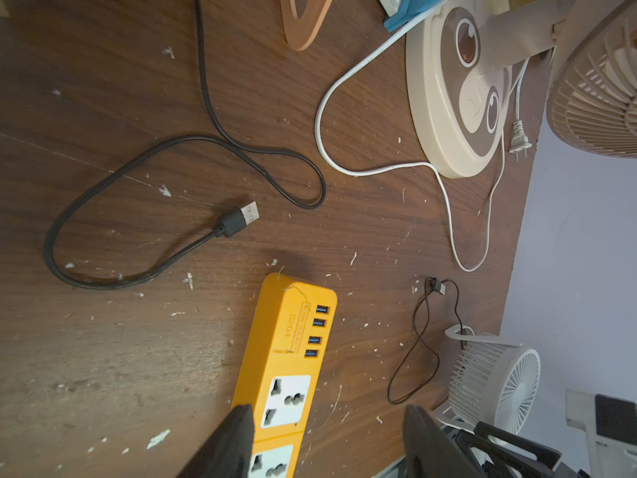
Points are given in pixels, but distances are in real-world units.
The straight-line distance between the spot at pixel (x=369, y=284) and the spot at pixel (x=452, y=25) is 24.0 cm.
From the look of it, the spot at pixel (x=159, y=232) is 15.6 cm from the camera.
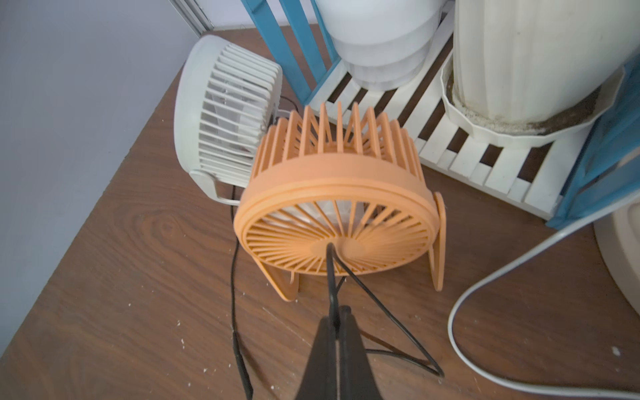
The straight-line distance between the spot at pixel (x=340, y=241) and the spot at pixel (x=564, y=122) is 21.7 cm.
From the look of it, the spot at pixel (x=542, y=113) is 18.0 cm from the camera.
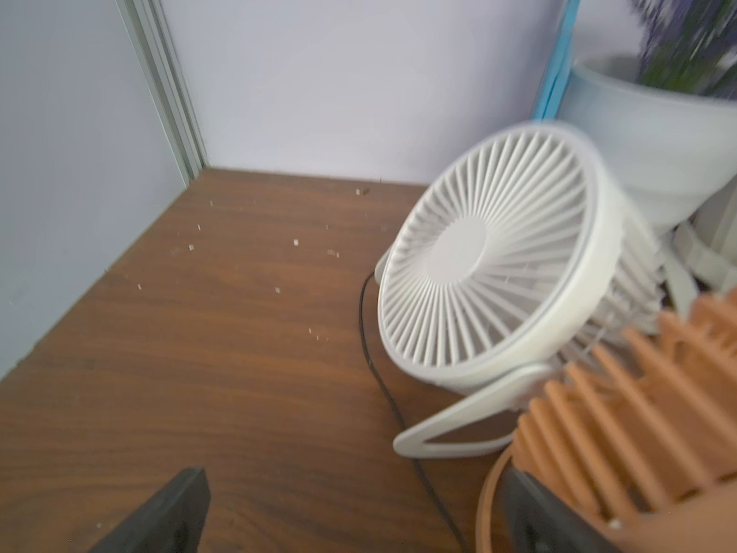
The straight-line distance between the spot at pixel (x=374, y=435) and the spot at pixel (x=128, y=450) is 15.0 cm.
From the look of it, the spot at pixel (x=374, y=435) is 19.2 cm from the camera.
